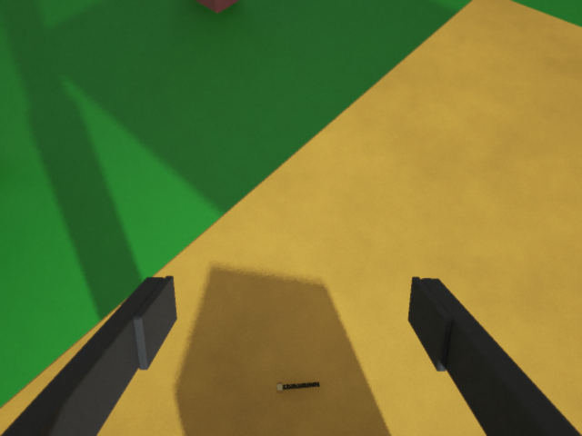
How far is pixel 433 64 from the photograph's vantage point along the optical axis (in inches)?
11.83

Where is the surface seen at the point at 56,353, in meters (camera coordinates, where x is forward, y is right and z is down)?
(0.923, -0.602, 0.349)

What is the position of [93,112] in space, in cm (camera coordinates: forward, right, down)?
(135.4, -74.5, -39.9)

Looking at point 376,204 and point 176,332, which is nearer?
point 176,332

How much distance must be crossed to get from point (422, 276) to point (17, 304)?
1.161 m

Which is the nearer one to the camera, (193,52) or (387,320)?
(387,320)

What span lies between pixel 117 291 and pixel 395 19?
1517mm

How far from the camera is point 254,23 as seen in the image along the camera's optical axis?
1584 mm

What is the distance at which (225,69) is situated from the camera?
144.0 cm

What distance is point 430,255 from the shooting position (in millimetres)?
217

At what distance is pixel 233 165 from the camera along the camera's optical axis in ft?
3.931

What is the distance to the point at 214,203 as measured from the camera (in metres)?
1.129

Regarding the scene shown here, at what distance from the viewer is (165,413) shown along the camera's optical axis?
0.595 ft

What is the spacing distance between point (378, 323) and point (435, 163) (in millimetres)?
122

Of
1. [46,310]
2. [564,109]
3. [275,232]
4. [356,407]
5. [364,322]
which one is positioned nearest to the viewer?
[356,407]

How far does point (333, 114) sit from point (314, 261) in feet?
3.782

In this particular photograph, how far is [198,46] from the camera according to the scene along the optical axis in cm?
151.9

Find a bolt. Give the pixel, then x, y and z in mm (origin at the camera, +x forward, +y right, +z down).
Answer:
[295,386], at (182, 2, 85)
